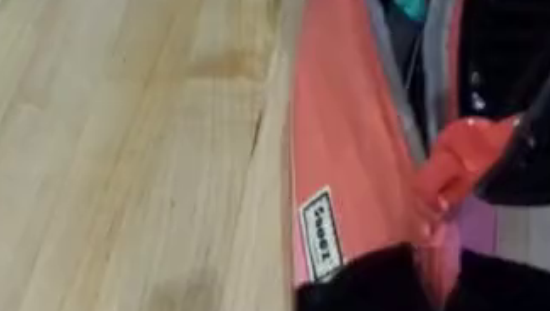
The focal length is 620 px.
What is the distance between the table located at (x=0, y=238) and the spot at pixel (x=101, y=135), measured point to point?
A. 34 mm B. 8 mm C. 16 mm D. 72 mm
D.
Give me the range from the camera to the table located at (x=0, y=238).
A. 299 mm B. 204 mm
A.
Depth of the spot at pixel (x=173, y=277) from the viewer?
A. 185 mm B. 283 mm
B.
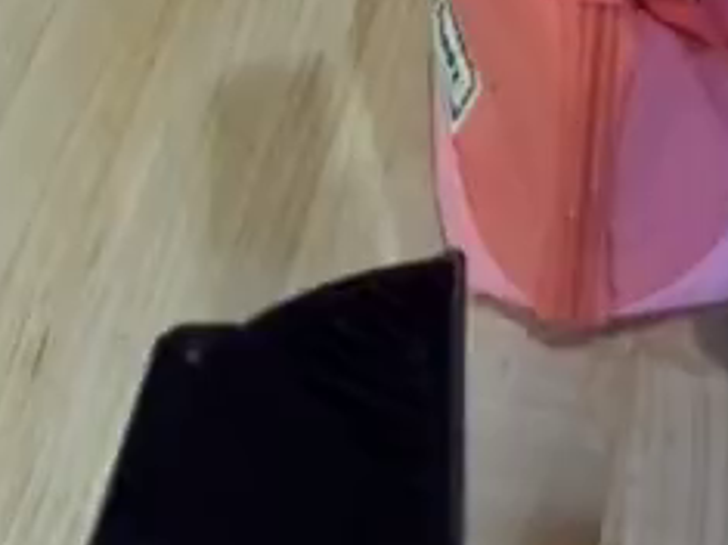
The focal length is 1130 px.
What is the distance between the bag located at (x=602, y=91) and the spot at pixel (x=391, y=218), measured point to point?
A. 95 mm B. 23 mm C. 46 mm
A.
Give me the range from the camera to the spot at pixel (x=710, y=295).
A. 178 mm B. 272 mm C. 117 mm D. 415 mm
B.
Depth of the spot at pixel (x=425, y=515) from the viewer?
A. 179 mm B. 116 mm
B.
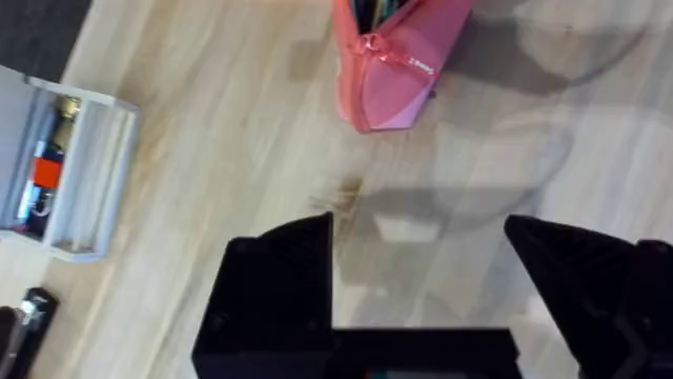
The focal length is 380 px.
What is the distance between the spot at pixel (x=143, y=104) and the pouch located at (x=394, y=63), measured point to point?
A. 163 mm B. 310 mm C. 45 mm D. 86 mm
B.
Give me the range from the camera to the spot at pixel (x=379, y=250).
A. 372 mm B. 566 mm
A.
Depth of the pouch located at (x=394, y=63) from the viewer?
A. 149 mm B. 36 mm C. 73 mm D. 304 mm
D.
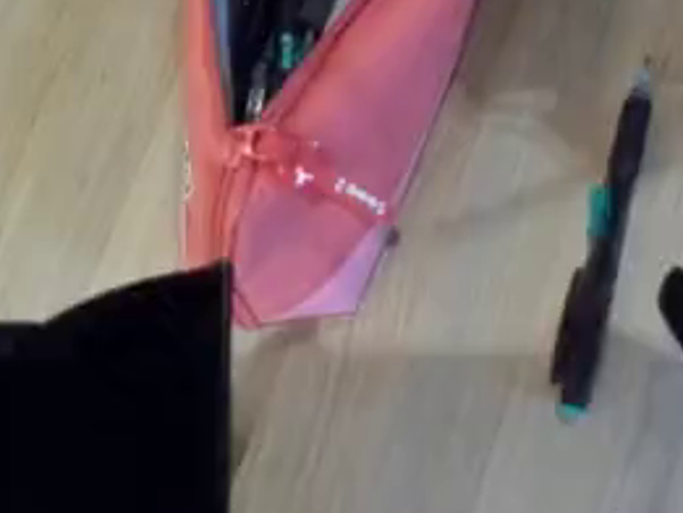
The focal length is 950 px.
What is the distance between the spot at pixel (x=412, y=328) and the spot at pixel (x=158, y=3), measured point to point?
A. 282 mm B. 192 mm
B.
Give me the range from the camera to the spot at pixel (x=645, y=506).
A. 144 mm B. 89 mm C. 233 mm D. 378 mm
D.
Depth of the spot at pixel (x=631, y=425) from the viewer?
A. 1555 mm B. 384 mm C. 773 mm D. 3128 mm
B.
